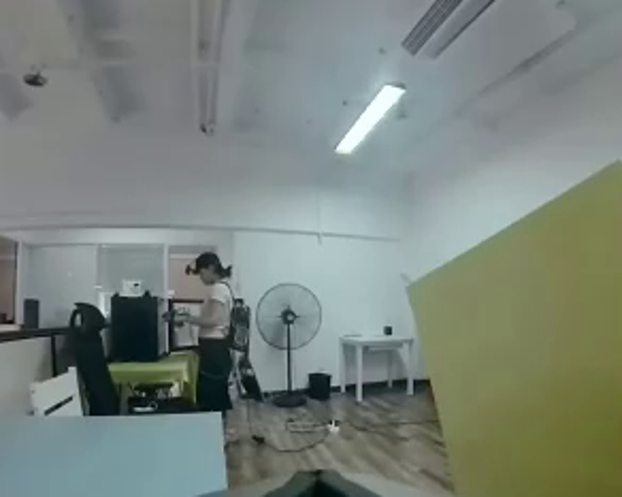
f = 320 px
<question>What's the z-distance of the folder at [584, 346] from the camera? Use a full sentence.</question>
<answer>From the lens, the folder at [584, 346] is about 0.179 m away.</answer>
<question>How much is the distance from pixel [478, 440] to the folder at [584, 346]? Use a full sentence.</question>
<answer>The Euclidean distance from pixel [478, 440] to the folder at [584, 346] measures 0.120 m.</answer>
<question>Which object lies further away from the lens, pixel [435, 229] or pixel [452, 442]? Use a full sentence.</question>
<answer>Of pixel [435, 229] and pixel [452, 442], the one sitting further away is pixel [435, 229].</answer>
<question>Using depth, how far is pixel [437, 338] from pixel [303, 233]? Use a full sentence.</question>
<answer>The direct distance between pixel [437, 338] and pixel [303, 233] works out to 3.792 m.</answer>
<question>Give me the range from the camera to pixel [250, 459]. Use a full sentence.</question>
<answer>From the lens, pixel [250, 459] is about 1.953 m away.</answer>
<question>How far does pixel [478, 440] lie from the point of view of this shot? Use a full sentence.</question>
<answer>The camera is separated from pixel [478, 440] by 0.226 m.</answer>
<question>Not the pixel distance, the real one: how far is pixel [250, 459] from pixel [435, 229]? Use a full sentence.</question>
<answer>The vector from pixel [250, 459] to pixel [435, 229] has a length of 3.286 m.</answer>
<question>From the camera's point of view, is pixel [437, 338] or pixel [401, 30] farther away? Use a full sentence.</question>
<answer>Of pixel [401, 30] and pixel [437, 338], the one sitting further away is pixel [401, 30].</answer>
